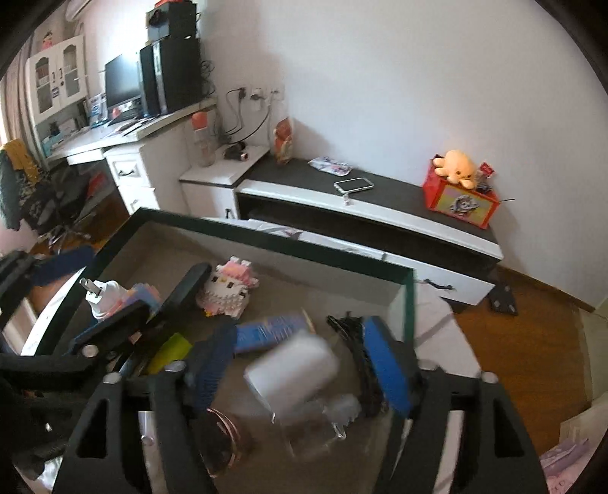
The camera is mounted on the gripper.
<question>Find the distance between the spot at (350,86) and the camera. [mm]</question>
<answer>771 mm</answer>
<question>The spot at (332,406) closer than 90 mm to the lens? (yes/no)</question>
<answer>no</answer>
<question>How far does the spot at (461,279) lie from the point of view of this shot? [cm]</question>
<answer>84.0 cm</answer>
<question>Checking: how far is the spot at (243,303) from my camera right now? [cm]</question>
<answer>18.4 cm</answer>
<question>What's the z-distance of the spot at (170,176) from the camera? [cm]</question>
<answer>86.0 cm</answer>
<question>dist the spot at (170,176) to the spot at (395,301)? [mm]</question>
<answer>1013 mm</answer>
